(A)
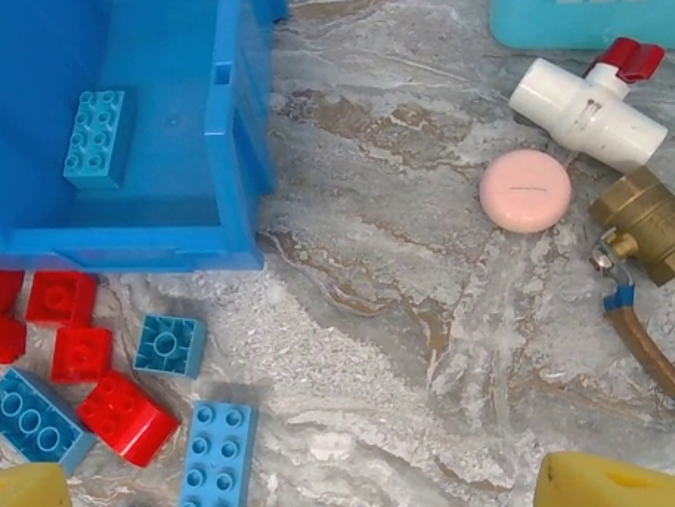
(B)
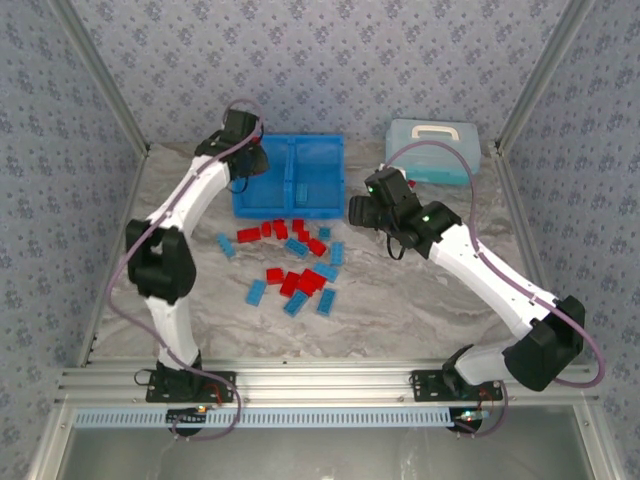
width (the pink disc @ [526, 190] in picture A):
1.9 in
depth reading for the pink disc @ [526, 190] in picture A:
12.6 in
